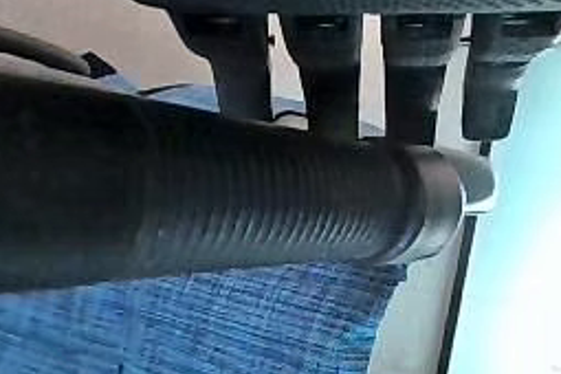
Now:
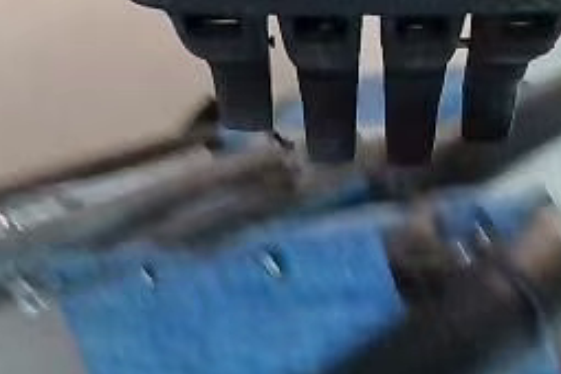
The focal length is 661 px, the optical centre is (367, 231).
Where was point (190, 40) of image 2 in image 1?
on the gripper
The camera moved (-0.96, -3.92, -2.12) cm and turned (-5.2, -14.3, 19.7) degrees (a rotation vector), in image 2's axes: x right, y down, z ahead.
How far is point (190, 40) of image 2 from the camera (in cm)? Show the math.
Match in image 1: it moves with the camera, so can't triangulate
Depth by eye: about 10.6 cm
